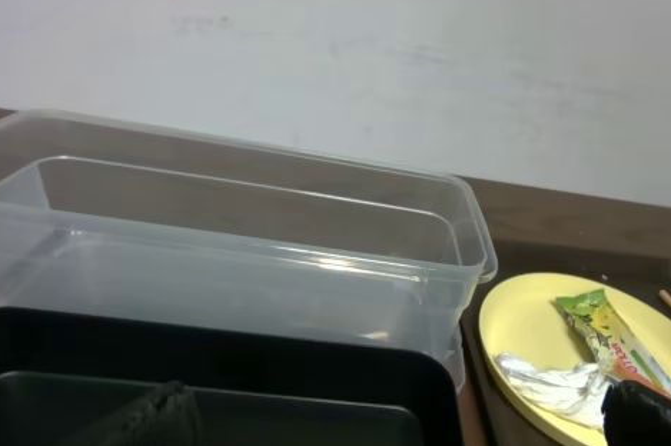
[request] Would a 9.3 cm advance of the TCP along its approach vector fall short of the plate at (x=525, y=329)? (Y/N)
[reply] Y
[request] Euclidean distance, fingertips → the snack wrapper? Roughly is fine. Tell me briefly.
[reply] My estimate: 31 cm.
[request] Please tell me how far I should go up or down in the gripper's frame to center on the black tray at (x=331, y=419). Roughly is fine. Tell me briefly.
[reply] It's 14 cm down in the gripper's frame.
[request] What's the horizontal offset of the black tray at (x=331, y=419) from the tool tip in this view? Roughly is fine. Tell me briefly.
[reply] Close to 4 cm to the left.
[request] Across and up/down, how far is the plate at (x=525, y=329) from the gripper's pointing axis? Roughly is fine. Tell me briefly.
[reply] It's 10 cm to the right and 15 cm down.
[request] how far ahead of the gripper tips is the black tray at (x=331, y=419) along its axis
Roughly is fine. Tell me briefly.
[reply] Roughly 13 cm ahead of the tips.
